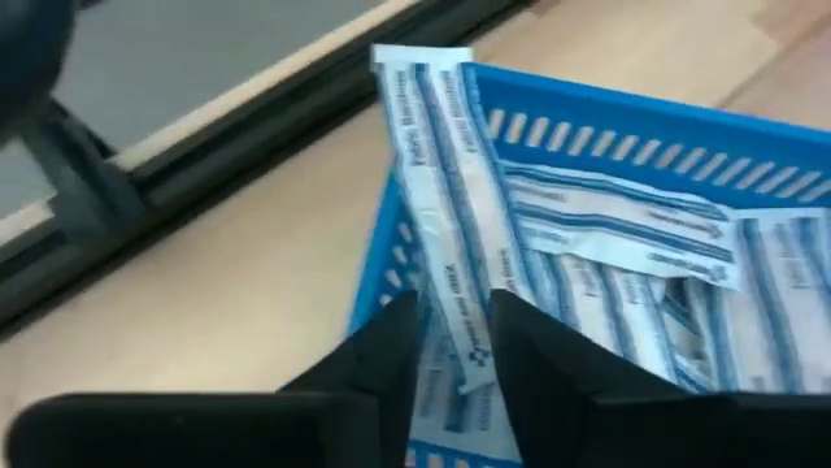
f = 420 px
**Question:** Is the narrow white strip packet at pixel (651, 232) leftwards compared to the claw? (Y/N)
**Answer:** N

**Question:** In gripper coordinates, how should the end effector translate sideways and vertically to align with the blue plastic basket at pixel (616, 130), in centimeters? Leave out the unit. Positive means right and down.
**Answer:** 5, -4

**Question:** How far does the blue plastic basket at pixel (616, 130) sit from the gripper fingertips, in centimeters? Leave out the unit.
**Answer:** 7

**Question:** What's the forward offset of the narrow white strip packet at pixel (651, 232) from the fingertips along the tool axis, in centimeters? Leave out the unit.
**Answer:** 4

